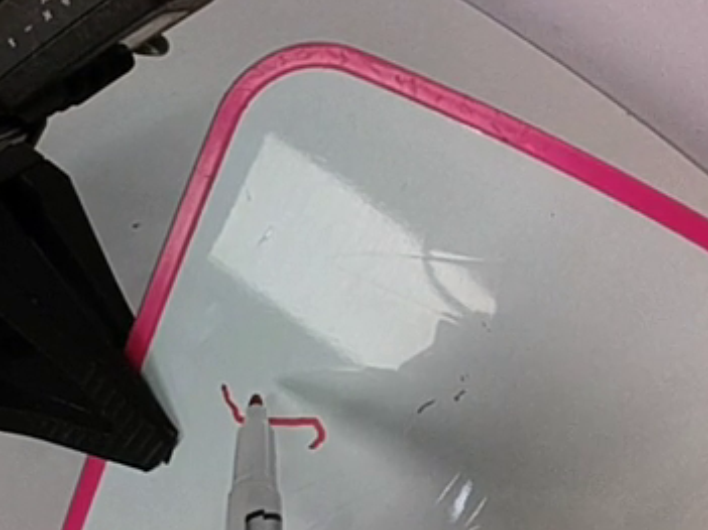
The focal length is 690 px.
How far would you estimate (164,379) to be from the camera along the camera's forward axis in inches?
7.03

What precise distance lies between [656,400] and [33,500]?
279mm

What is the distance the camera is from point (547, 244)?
15.6 cm

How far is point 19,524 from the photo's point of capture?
0.287m

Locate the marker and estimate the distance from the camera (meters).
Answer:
[257,528], 0.111 meters

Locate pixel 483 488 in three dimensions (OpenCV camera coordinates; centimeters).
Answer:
(3.3, 5.5, 16.4)

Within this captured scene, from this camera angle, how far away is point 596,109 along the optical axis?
53.1 centimetres

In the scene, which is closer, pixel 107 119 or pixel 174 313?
pixel 174 313

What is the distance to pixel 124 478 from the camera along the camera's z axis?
7.30 inches

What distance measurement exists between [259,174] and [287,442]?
0.069 m

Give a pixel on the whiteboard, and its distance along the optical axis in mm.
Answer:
[529, 367], 160 mm

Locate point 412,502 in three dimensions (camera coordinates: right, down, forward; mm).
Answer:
(16, 60, 169)

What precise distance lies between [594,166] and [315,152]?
66mm

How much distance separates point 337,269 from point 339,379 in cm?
2.7

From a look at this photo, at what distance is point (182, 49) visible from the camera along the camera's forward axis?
0.516 m

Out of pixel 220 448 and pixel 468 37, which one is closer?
pixel 220 448

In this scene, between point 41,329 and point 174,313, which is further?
point 174,313

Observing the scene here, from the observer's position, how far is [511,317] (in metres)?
0.160

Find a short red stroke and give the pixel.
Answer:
[277, 422]

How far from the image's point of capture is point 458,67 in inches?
21.33
